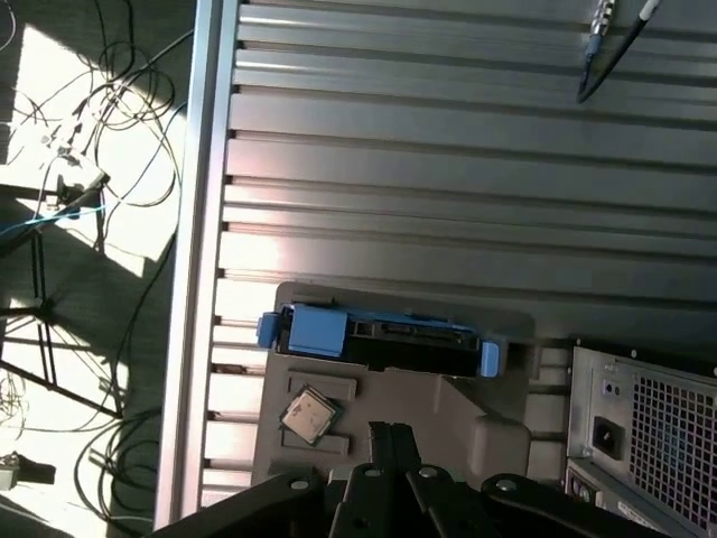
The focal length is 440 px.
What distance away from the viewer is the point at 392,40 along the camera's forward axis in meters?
0.383

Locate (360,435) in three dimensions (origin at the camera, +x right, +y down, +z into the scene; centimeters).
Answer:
(0.1, 13.1, 36.2)

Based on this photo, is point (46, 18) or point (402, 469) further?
point (46, 18)

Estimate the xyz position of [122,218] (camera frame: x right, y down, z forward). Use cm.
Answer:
(-64.4, -15.5, 120.1)

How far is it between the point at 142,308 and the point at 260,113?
0.990 m

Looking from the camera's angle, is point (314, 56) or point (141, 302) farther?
point (141, 302)

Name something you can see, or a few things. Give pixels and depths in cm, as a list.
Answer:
- grey holder (449, 409): 32.4 cm
- disk (381, 336): 22.0 cm
- ribbed metal worktop (449, 168): 38.0 cm
- small square chip (307, 414): 35.1 cm
- vented computer case (650, 437): 28.9 cm

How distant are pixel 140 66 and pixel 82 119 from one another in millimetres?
214

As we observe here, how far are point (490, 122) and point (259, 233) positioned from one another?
0.221 m

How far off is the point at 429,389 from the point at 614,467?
0.476 feet

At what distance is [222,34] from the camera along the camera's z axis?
37.7cm

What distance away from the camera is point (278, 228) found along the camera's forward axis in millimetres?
379

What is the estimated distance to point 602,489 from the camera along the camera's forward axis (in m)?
0.312

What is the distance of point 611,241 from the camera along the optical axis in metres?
0.381

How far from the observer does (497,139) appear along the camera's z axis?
1.254 ft

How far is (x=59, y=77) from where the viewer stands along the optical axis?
1194 mm

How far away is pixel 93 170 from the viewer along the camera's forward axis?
3.900 feet

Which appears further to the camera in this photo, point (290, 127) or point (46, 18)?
point (46, 18)
